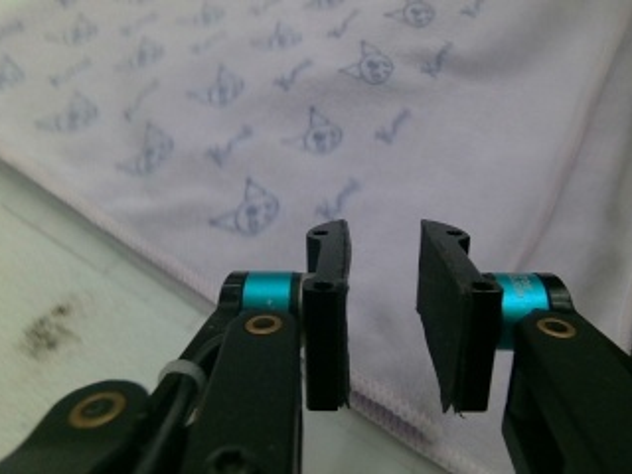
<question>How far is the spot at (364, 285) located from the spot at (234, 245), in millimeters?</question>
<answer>About 59 millimetres, straight-line.</answer>
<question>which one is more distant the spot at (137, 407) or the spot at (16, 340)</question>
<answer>The spot at (16, 340), it's more distant.</answer>
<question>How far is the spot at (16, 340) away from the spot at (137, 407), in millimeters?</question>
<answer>Estimated: 145 millimetres.</answer>
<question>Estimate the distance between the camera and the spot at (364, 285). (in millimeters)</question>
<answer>Approximately 170 millimetres.</answer>
